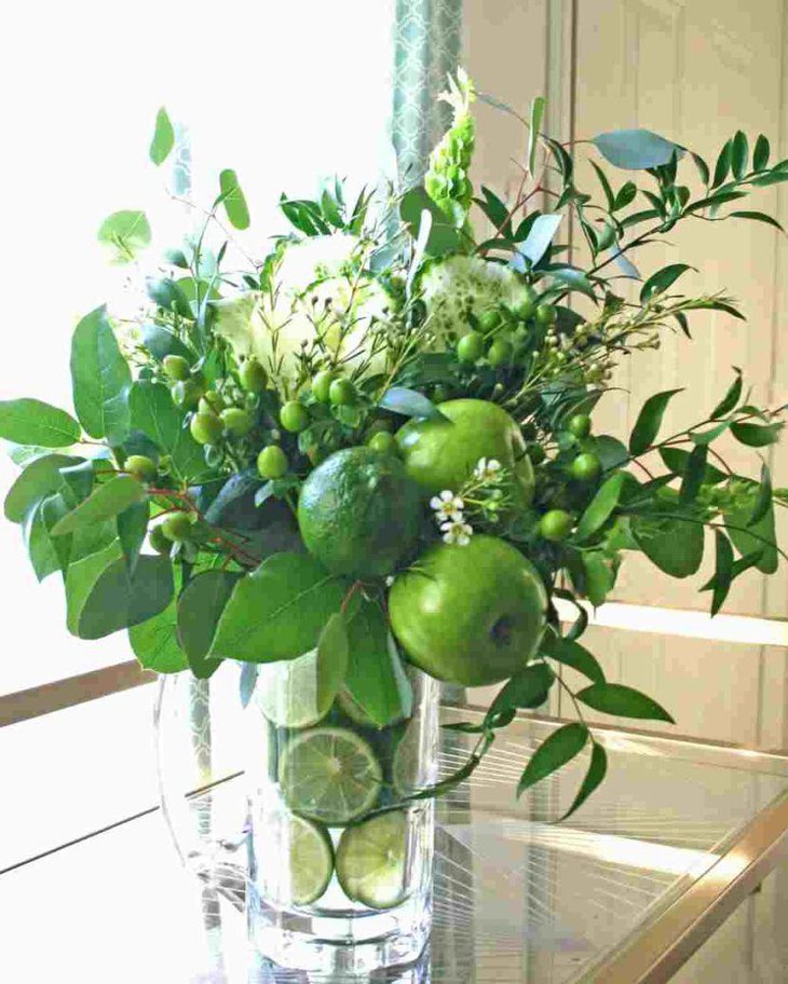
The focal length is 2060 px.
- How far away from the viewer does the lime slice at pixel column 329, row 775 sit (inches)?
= 41.4
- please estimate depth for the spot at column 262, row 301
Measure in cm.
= 101.4
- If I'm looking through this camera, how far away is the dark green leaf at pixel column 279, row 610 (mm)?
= 953
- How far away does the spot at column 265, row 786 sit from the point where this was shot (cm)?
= 108.0
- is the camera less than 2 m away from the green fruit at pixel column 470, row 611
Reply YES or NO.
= YES
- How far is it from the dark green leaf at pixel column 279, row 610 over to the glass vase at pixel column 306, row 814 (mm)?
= 154
